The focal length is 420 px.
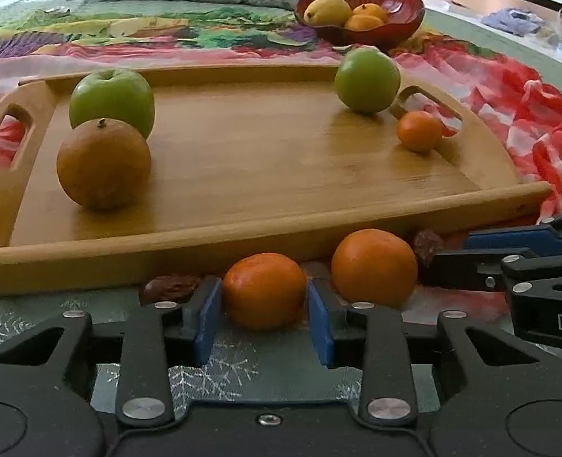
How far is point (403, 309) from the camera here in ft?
0.616

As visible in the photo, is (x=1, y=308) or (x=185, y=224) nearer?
(x=1, y=308)

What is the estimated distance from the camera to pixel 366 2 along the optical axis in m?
0.674

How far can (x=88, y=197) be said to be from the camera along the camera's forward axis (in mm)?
194

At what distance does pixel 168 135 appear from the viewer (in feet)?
0.938

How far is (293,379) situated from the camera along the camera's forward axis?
0.153 meters

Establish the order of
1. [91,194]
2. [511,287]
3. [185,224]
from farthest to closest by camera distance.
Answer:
[185,224] → [91,194] → [511,287]

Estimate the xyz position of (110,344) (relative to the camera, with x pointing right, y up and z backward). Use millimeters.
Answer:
(-41, -29, -93)

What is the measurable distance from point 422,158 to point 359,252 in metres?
0.149

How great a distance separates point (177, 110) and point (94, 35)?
1.145 ft

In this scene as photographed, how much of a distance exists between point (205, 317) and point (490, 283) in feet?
0.384

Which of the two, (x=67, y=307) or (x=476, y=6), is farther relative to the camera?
(x=476, y=6)

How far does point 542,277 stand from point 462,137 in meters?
0.193

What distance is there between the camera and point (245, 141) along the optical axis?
28.7cm

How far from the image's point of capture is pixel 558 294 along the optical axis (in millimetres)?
112

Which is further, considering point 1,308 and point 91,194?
point 91,194

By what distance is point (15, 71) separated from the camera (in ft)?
1.233

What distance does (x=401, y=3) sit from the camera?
61.8 cm

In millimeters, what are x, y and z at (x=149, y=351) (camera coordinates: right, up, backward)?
(-27, -26, -81)

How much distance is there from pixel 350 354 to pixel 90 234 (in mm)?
153

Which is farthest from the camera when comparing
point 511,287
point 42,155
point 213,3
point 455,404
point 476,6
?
point 476,6

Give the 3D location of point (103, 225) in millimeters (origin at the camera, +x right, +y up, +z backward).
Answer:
(-92, 0, -204)

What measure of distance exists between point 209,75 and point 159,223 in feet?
0.695
